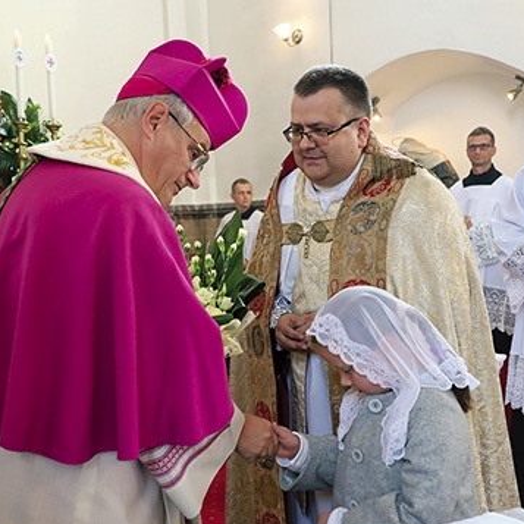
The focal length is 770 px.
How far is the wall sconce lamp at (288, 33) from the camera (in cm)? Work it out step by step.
Opposite edges: (278, 24), (300, 44)
Physical span ≈ 35.0 cm
Span in pixels = √((300 − 278)² + (44 − 24)²) = 30 px
Depth = focal length × physical span ÷ span in pixels = 770 × 35.0 ÷ 30 = 898.3 cm
